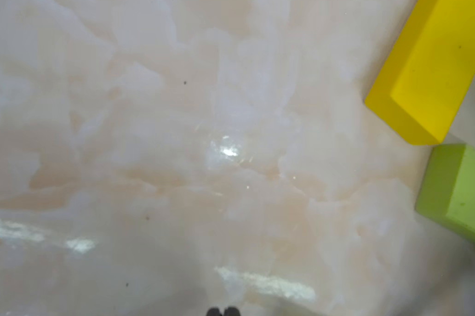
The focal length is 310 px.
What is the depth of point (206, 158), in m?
0.110
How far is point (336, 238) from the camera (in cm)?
12.2
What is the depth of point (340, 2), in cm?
12.7
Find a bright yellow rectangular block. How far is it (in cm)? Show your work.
Location: (423, 81)
Endpoints: (397, 39), (471, 78)
Size in pixels = sqrt((471 - 397)^2 + (78 - 39)^2) = 84 px
Physical size: about 3.2 cm
Depth = focal length * physical size / size in pixels = 310 * 3.2 / 84 = 11.8 cm
